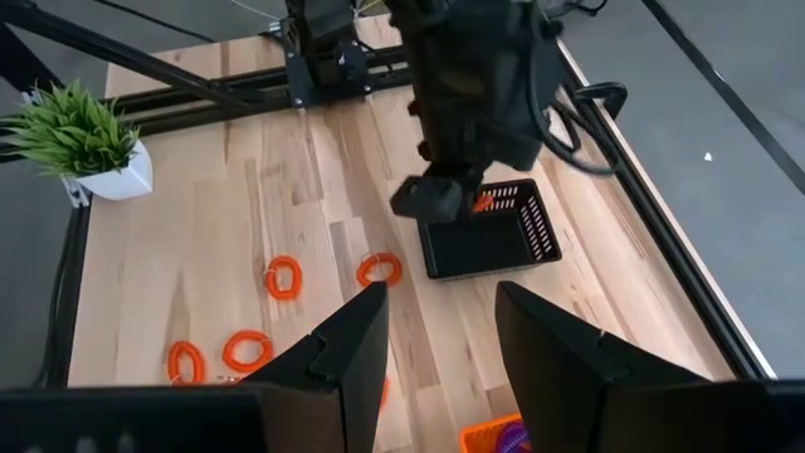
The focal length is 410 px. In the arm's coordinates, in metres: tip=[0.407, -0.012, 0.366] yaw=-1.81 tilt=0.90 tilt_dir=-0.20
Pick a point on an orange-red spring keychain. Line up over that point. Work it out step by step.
Orange-red spring keychain: pixel (283, 262)
Spot straight below the gripper: (440, 427)
Offset right in the image ≈ -0.192 m
Offset up in the image ≈ 0.190 m
Image right, in the arm's axes = (cos(yaw), sin(yaw)) = (cos(-1.81), sin(-1.81)) = (-0.237, -0.972)
Image up, in the arm's axes = (-sin(yaw), cos(yaw)) = (0.972, -0.237)
Move = offset right × image right + offset up × image up = -0.192 × (-0.237, -0.972) + 0.190 × (0.972, -0.237) = (0.230, 0.142) m
Target = tip + move = (0.407, -0.012) + (0.230, 0.142) = (0.637, 0.130) m
Length of the move = √(0.230² + 0.142²) = 0.270 m
Lined up already (within 0.02 m)? 0.270 ≥ 0.02, so no
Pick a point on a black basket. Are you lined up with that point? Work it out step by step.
Black basket: pixel (501, 240)
Spot straight below the gripper: (440, 427)
Offset right in the image ≈ 0.087 m
Offset up in the image ≈ 0.219 m
Image right, in the arm's axes = (cos(yaw), sin(yaw)) = (cos(-1.81), sin(-1.81)) = (-0.237, -0.972)
Image up, in the arm's axes = (-sin(yaw), cos(yaw)) = (0.972, -0.237)
Move = offset right × image right + offset up × image up = 0.087 × (-0.237, -0.972) + 0.219 × (0.972, -0.237) = (0.192, -0.136) m
Target = tip + move = (0.407, -0.012) + (0.192, -0.136) = (0.599, -0.148) m
Length of the move = √(0.192² + (-0.136)²) = 0.235 m
Lined up (within 0.02 m)? 0.235 ≥ 0.02, so no
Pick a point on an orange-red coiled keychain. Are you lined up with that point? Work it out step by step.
Orange-red coiled keychain: pixel (247, 335)
Spot straight below the gripper: (440, 427)
Offset right in the image ≈ -0.221 m
Offset up in the image ≈ 0.096 m
Image right, in the arm's axes = (cos(yaw), sin(yaw)) = (cos(-1.81), sin(-1.81)) = (-0.237, -0.972)
Image up, in the arm's axes = (-sin(yaw), cos(yaw)) = (0.972, -0.237)
Move = offset right × image right + offset up × image up = -0.221 × (-0.237, -0.972) + 0.096 × (0.972, -0.237) = (0.146, 0.192) m
Target = tip + move = (0.407, -0.012) + (0.146, 0.192) = (0.553, 0.180) m
Length of the move = √(0.146² + 0.192²) = 0.241 m
Lined up (within 0.02 m)? 0.241 ≥ 0.02, so no
